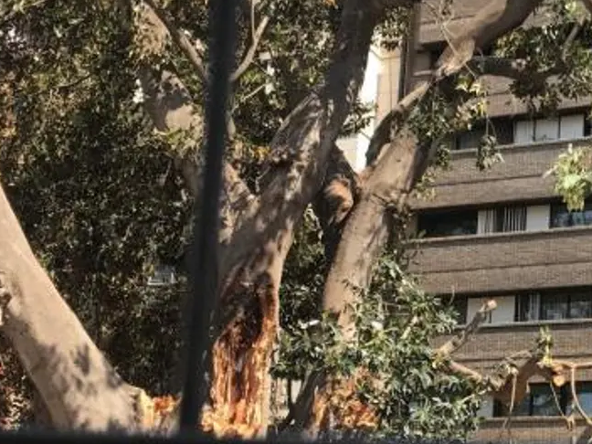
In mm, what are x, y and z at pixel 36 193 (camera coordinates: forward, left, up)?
(11432, 2190, 235)

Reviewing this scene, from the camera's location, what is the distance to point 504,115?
2514cm

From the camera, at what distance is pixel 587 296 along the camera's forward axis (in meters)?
23.5

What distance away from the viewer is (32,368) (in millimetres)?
8044

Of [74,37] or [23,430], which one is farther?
[74,37]

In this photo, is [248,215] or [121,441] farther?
[248,215]

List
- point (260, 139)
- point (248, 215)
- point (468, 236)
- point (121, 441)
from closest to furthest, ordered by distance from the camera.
point (121, 441)
point (248, 215)
point (260, 139)
point (468, 236)

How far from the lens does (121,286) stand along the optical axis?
11349 millimetres

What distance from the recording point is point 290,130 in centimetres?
893

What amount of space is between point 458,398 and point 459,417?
0.78 ft

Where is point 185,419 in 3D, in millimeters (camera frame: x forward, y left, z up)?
(943, 79, -145)

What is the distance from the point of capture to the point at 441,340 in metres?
13.6

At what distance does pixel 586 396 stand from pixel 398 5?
1486 centimetres

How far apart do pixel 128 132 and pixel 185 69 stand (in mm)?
1240

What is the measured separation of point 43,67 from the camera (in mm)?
10825

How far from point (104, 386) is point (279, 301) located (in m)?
1.96

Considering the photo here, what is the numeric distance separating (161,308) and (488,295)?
46.7 ft

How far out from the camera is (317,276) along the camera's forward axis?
11.3 meters

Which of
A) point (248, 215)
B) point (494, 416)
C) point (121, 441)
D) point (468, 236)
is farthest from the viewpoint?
point (468, 236)

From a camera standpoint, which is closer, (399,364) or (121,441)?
(121,441)

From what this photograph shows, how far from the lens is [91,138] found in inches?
439

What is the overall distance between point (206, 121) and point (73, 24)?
30.1 ft

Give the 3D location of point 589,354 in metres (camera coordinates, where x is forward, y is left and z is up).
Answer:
(22.38, -5.29, -2.40)
